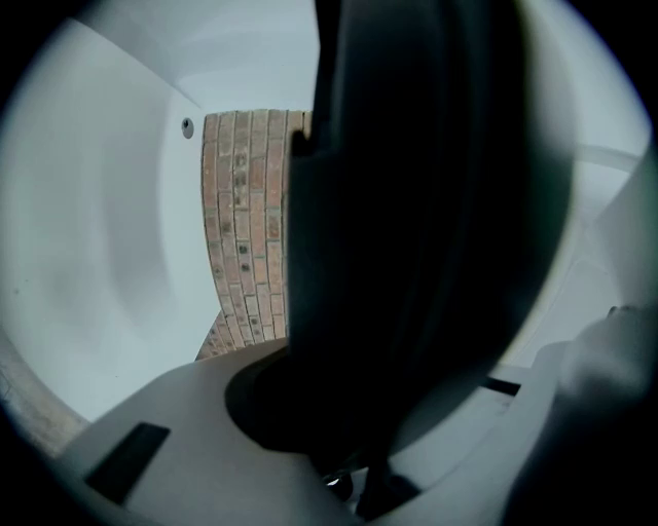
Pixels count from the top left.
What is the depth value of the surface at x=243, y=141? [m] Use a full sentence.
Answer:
From where the picture was taken, the surface at x=243, y=141 is about 0.467 m away.
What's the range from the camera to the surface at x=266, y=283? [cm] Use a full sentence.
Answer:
The z-distance from the camera to the surface at x=266, y=283 is 72.2 cm.
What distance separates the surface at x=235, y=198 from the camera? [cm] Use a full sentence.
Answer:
The distance between the lens and the surface at x=235, y=198 is 54.8 cm.
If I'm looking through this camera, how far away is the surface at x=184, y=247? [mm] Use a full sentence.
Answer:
Along the camera's viewing axis, the surface at x=184, y=247 is 432 mm out.
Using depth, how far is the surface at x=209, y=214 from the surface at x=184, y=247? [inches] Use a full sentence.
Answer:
Measured point to point, the surface at x=209, y=214 and the surface at x=184, y=247 are 7.3 in apart.
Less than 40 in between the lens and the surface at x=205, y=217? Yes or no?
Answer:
Yes.
